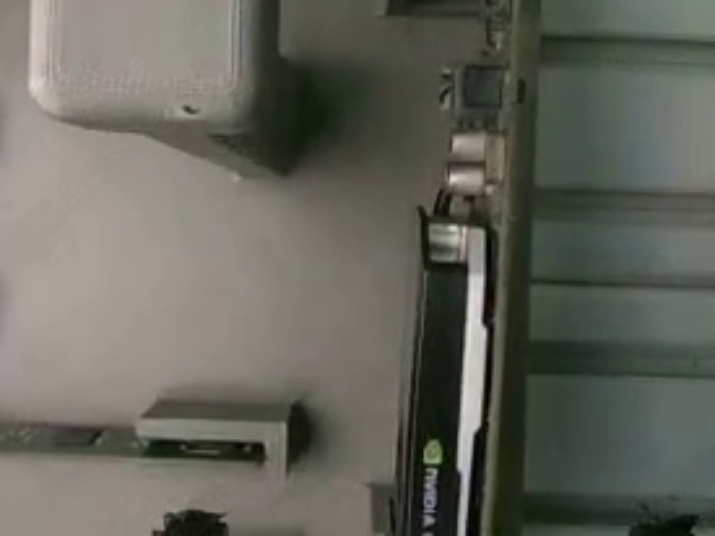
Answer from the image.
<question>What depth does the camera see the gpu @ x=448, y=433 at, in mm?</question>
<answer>About 187 mm.</answer>
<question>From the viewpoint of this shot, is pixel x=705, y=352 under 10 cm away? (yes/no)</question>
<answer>No.</answer>
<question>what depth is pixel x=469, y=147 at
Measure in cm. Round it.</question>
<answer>About 19 cm.</answer>
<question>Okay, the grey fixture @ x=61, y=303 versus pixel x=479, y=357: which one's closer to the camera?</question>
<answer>Pixel x=479, y=357.</answer>
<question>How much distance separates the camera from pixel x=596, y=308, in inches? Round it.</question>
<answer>About 10 in.</answer>
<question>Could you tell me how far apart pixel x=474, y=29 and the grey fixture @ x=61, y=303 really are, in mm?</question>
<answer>About 126 mm.</answer>
